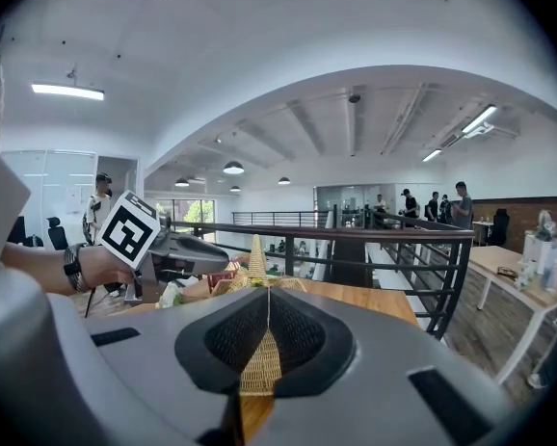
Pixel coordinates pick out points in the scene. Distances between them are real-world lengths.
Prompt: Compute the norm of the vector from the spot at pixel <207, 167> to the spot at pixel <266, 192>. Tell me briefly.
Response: 8.9 feet

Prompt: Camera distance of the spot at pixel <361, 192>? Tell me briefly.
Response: About 16.8 feet.

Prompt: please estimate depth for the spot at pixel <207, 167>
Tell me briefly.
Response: Somewhere near 16.7 feet.

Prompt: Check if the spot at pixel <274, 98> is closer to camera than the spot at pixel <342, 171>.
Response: Yes

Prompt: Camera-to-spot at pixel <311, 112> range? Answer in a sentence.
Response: I'd say 9.9 feet.

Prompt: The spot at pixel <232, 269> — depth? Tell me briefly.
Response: About 2.2 feet from the camera.

